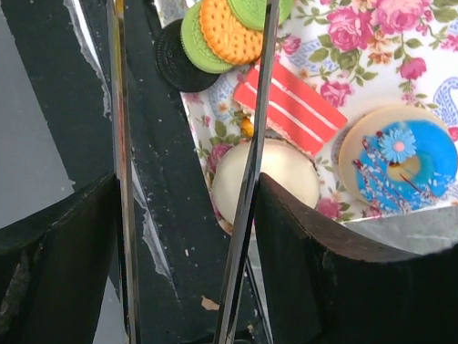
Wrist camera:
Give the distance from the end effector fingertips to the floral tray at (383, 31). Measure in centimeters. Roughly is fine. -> 17
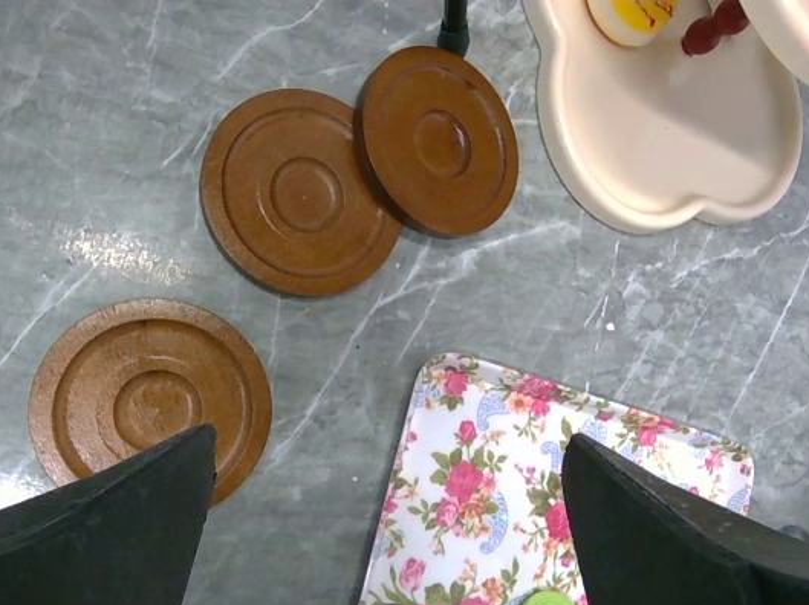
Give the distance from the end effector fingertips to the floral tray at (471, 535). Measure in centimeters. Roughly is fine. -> 24
